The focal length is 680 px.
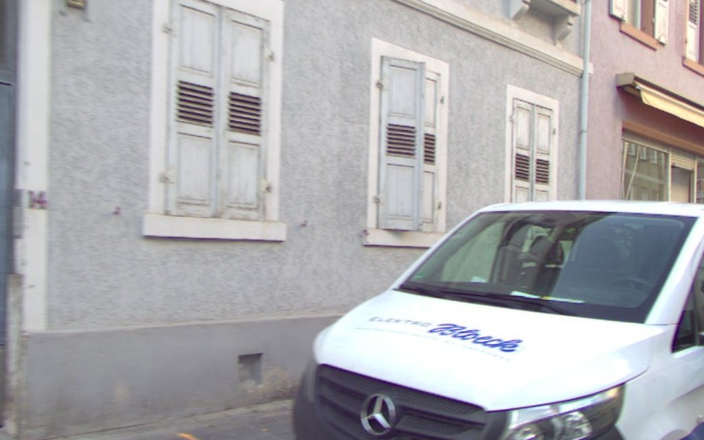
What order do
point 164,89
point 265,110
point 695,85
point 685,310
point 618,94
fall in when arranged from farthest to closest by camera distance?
point 695,85, point 618,94, point 265,110, point 164,89, point 685,310

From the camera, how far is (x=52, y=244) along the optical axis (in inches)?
186

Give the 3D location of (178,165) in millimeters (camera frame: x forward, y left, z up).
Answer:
(5520, 1436, 434)

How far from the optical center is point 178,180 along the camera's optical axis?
5515 mm

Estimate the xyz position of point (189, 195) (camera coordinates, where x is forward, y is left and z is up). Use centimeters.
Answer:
(559, 136, 20)

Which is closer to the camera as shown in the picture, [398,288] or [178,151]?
[398,288]

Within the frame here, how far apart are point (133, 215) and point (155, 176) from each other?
0.37 m

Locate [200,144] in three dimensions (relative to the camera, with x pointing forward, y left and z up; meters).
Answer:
(5.70, 1.29, 0.62)

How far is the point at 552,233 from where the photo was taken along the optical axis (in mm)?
4449

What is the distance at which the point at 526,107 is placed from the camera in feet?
31.2

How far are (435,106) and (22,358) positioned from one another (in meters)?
5.25

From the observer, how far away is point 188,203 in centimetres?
560

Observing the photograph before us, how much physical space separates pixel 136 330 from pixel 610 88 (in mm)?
8732

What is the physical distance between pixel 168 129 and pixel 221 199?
74cm

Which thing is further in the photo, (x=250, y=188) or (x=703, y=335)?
(x=250, y=188)

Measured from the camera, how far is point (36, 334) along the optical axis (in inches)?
179

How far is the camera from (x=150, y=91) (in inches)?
210

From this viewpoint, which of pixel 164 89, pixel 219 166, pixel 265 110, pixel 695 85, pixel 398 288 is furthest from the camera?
pixel 695 85

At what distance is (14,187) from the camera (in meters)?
4.70

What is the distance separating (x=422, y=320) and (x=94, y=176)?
2803mm

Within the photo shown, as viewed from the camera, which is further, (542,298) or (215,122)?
(215,122)

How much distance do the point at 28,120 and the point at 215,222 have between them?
1727 mm

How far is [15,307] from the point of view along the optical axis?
4574 millimetres
